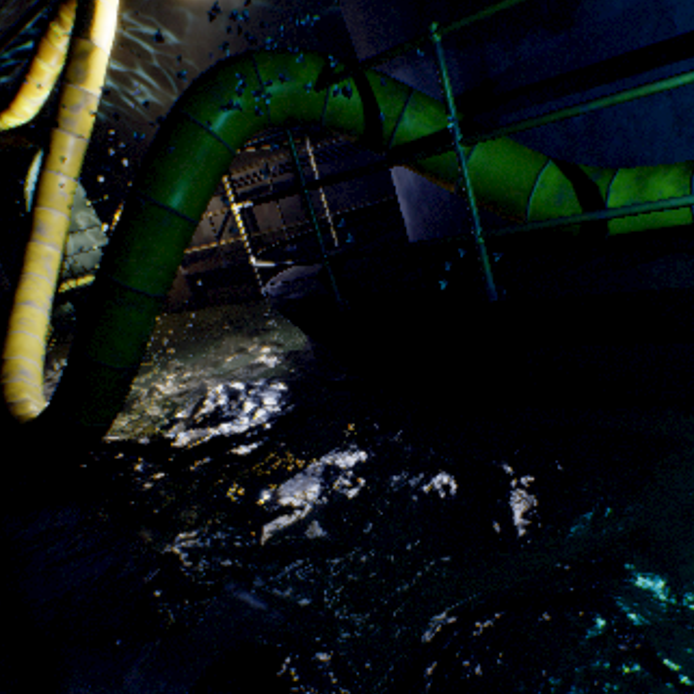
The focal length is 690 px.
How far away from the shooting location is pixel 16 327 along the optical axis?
7281mm

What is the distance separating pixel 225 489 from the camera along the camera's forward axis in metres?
4.16

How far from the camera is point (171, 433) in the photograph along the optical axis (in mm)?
5118

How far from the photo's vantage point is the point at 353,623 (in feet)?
8.45

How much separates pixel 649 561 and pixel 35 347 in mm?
6466

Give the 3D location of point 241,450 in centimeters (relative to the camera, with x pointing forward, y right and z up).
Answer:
(439, -66, -69)

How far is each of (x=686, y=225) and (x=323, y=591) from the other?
2586 mm

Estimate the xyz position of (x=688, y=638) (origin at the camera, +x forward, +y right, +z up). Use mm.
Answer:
(1838, 978, -840)

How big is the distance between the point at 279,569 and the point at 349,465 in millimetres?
824

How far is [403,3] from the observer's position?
5179 millimetres

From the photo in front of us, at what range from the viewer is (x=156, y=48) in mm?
11689

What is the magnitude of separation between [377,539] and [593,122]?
118 inches

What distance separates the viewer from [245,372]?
21.7 feet

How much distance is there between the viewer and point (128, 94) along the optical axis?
1312cm

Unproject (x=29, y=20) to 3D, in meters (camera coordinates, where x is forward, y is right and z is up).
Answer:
(10.28, -4.29, 4.36)

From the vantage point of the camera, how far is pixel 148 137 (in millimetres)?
13867

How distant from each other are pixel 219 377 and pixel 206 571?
3657 mm
